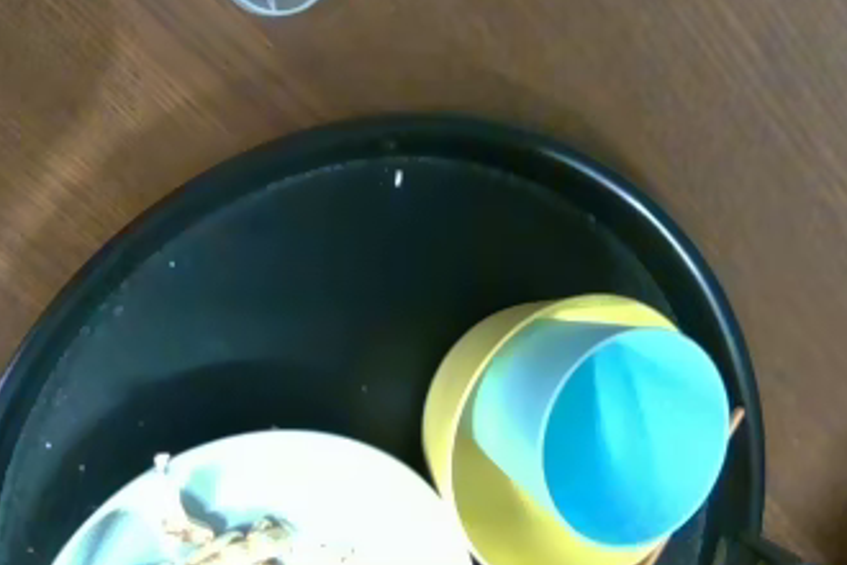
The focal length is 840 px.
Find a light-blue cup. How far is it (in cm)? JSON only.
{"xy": [632, 435], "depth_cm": 31.8}
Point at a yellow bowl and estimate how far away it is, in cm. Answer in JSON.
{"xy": [483, 466], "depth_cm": 32.3}
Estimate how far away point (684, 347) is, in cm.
28.5
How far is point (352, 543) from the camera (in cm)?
34.5
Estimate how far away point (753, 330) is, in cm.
41.2
